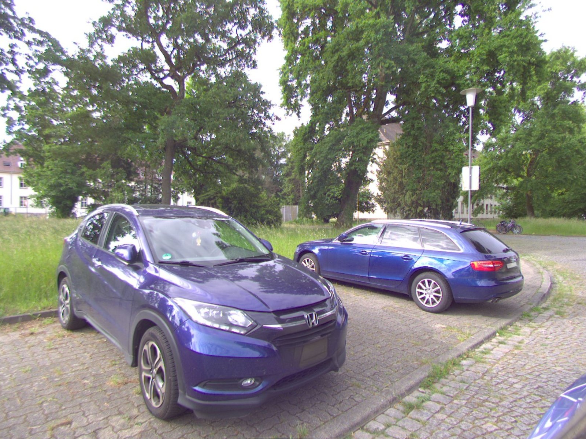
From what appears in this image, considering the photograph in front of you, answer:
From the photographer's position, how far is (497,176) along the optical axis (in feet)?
161

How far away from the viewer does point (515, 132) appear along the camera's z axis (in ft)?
157

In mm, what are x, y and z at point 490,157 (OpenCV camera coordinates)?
(26311, -8004, 49302)

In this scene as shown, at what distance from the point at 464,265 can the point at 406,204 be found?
37428 mm

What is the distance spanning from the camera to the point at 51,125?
39918mm

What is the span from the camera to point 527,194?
52.3m

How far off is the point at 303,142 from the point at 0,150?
116ft

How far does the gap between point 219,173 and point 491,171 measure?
130 ft

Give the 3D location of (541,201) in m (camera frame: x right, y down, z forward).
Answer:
(31.15, -2.22, 46.69)

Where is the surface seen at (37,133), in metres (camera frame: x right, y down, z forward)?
(-29.86, -9.72, 41.41)

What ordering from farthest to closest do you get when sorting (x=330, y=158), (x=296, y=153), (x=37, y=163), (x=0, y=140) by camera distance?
(x=37, y=163) → (x=0, y=140) → (x=296, y=153) → (x=330, y=158)

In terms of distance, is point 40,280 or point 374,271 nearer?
point 40,280

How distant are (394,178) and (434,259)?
37.1 m

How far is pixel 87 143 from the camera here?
19640mm

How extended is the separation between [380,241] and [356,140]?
15.0 meters

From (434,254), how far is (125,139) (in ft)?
66.2

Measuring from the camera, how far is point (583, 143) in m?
44.1

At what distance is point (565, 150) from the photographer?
44885 mm

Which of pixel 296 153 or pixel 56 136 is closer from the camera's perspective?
pixel 296 153

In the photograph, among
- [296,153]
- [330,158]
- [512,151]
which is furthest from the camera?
[512,151]

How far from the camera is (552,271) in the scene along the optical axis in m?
10.8

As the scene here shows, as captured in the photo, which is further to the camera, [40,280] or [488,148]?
[488,148]

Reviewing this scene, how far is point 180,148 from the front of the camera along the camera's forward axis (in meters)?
26.5
